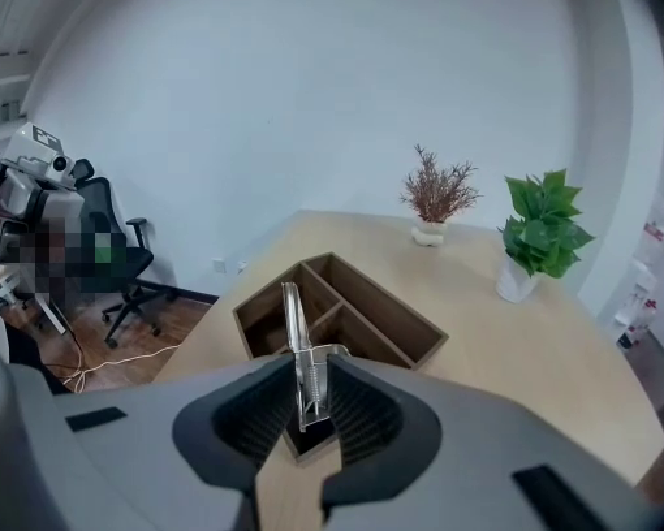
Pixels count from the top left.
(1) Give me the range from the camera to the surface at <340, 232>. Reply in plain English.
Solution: Roughly 669 millimetres from the viewpoint.
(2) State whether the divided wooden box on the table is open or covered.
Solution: The wooden box is open at the top.
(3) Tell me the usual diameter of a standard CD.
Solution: About 12 cm
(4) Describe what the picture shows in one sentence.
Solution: A gripper holds a shiny metal object over a divided wooden box on a pale table, with two potted plants behind it and an office chair off to the left.
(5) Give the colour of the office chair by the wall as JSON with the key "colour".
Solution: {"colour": "black"}
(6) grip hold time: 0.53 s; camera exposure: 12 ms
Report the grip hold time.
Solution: 0.53 s
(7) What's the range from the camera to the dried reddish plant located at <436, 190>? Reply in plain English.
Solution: The camera is 516 millimetres from the dried reddish plant located at <436, 190>.
